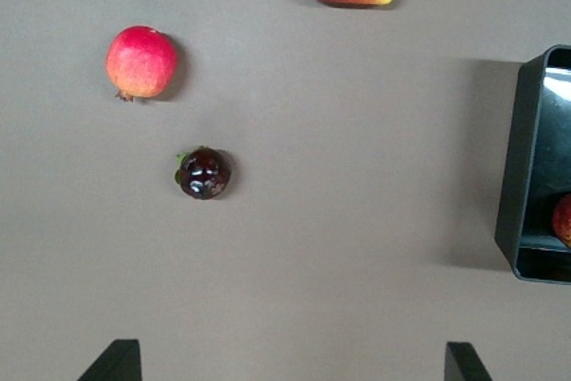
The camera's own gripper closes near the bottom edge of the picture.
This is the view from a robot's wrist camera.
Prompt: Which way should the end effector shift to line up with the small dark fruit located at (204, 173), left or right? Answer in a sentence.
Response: For the small dark fruit located at (204, 173), it's left.

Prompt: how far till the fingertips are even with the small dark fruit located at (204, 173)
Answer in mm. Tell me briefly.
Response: Still 429 mm.

